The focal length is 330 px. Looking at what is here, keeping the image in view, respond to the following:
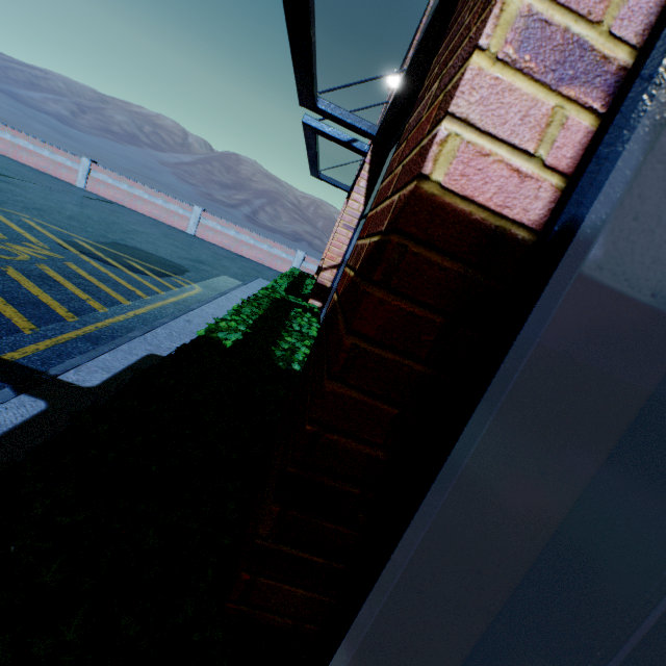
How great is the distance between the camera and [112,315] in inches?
200

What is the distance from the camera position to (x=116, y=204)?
1717 cm

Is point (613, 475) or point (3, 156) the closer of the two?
point (613, 475)

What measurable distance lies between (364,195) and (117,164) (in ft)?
293

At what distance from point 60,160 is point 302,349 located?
2191cm

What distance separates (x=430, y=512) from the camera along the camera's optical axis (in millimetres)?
768

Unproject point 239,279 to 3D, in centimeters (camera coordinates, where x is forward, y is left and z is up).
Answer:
(1197, 335, 193)

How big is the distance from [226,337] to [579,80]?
8.43 feet

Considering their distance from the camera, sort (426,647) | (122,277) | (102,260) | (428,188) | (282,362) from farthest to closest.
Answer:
(102,260) → (122,277) → (282,362) → (426,647) → (428,188)

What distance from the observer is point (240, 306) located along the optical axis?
12.5 ft

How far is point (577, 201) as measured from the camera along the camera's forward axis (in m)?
0.61

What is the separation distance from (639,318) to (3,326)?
5.29m

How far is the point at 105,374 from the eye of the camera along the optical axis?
11.4 ft

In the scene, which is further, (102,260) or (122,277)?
(102,260)

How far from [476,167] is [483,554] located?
0.93 m

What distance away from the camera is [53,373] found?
10.4ft

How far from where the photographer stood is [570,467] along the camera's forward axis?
2.65ft

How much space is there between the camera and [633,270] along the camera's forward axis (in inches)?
27.3

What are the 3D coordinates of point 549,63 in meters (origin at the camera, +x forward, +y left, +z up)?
(0.60, -0.39, 0.48)

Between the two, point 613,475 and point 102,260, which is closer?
point 613,475

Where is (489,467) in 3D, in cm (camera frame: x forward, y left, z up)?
(80, -38, -32)

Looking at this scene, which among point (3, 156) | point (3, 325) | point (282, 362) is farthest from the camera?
point (3, 156)

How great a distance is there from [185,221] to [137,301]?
1424 centimetres
